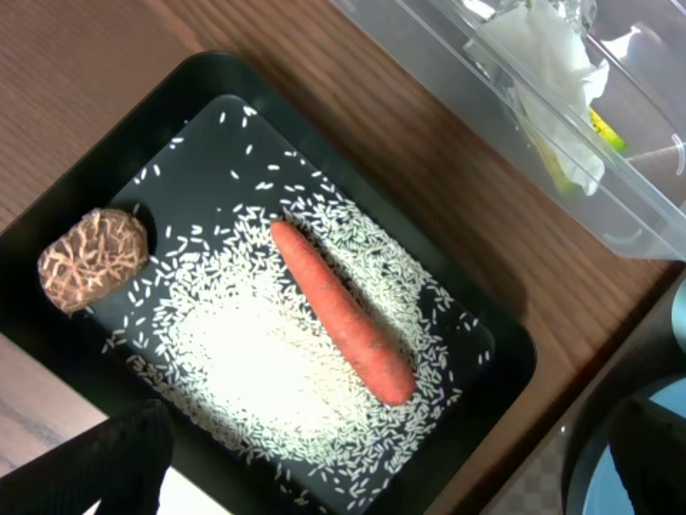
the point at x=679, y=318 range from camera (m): 0.32
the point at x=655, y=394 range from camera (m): 0.29
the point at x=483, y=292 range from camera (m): 0.29
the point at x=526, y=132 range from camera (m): 0.26
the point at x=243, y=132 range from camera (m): 0.30
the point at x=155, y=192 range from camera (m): 0.29
